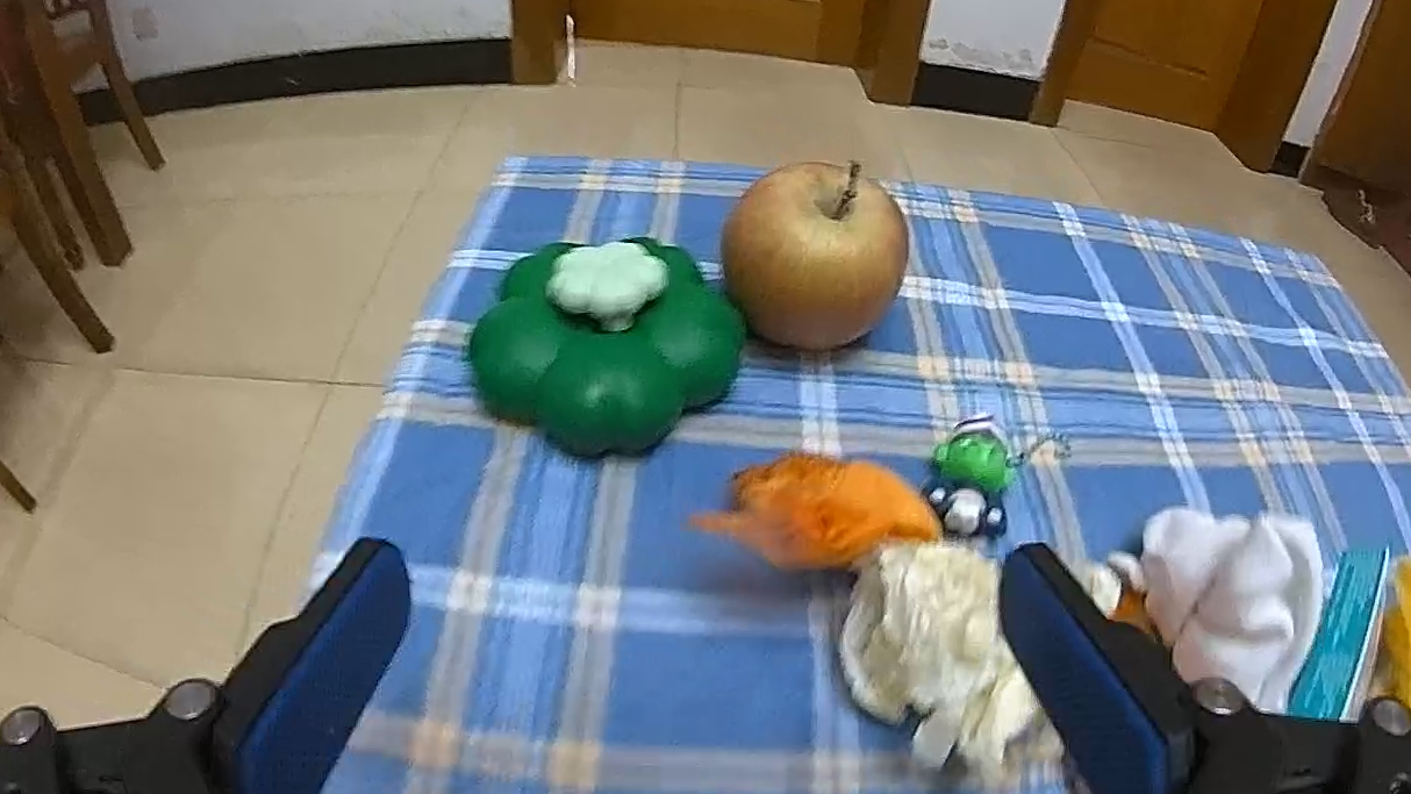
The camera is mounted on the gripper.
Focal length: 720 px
Question: Shove the apple away from the green flower-shaped toy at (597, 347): does it go right or left in this picture?
Options: right | left
Answer: right

Question: The arm nudges the green flower-shaped toy directly toward the apple. In which image direction does the green flower-shaped toy move, right or left?
Options: right | left
Answer: right

